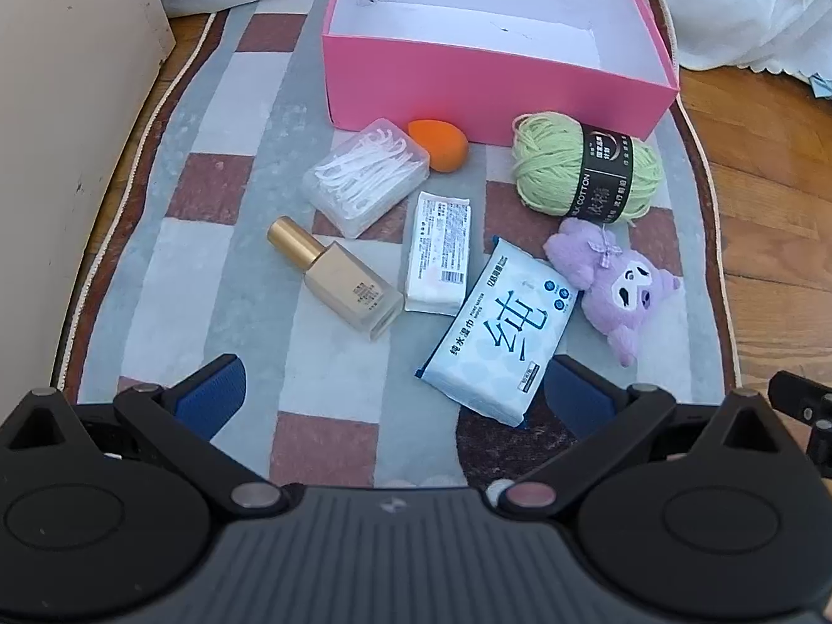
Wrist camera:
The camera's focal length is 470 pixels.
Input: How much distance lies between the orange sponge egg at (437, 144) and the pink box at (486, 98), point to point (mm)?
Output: 54mm.
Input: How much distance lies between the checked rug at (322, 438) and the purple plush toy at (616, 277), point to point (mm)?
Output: 236mm.
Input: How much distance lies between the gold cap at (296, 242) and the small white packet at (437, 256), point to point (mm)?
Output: 102mm.
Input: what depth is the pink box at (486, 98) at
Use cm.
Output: 35.1cm.
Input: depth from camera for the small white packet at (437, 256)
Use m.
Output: 0.334m.
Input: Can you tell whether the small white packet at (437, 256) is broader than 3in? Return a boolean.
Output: False
